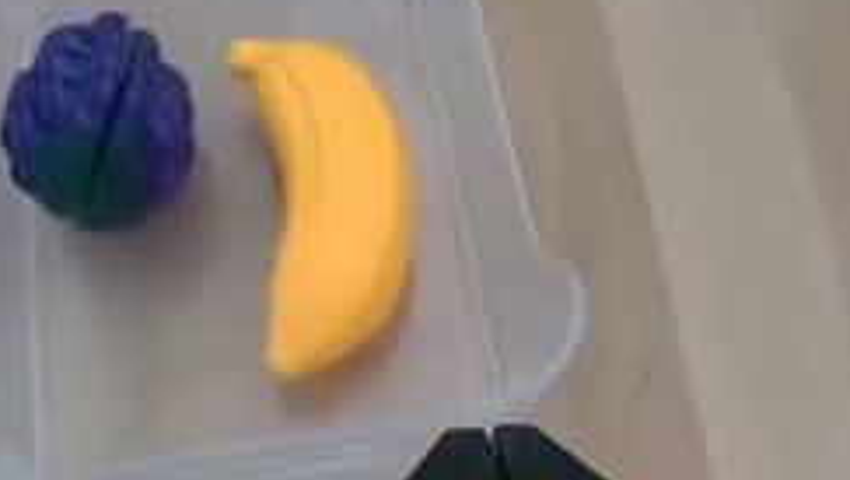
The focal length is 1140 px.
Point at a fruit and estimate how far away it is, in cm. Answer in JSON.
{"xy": [96, 131], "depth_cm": 27.2}
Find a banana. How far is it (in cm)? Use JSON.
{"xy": [327, 117], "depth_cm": 28.5}
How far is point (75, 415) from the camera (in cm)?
29.2
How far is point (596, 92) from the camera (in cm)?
32.8
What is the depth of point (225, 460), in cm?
28.5
